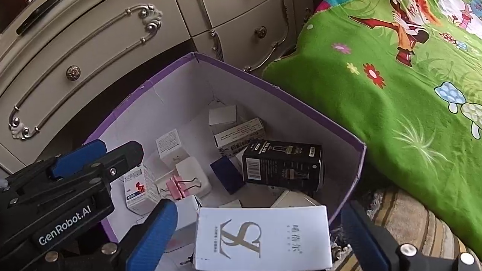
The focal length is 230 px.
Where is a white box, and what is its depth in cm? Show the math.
Location: (171, 152)
Opposite edges: (164, 134), (177, 163)
Span in pixels = √((177 − 164)² + (163 − 134)²) = 32 px
Actual span ≈ 4.9 cm
Distance = focal length × actual span / span in pixels = 230 × 4.9 / 32 = 35.2 cm
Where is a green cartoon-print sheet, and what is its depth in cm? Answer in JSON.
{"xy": [447, 89], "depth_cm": 22.7}
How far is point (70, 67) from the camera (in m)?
0.276
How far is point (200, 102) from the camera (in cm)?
40.5
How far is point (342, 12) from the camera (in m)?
0.291
